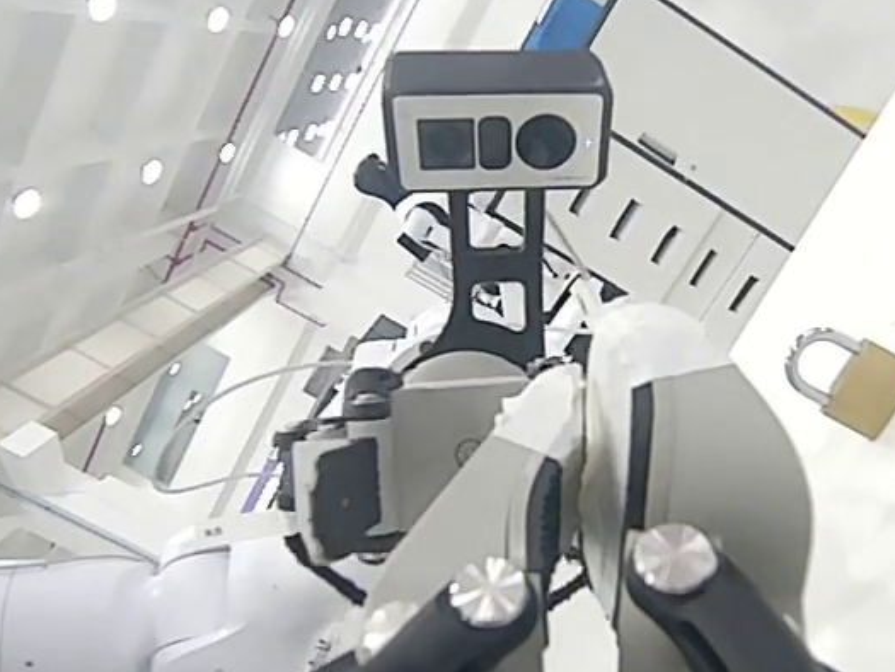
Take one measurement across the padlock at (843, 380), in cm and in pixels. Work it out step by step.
Physical span ≈ 4.2 cm
Opposite edges: (825, 413), (867, 341)
Span in the image = √((867 − 825)² + (413 − 341)²) = 83 px
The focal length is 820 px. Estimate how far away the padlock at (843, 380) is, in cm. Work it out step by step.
Depth = focal length × physical span ÷ span in the image = 820 × 4.2 ÷ 83 = 41.5 cm
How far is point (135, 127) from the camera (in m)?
5.332
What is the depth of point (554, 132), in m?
0.241
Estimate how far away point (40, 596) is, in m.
0.454
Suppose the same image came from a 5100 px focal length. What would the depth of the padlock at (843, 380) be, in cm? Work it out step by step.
Depth = focal length × physical span ÷ span in the image = 5100 × 4.2 ÷ 83 = 258.1 cm
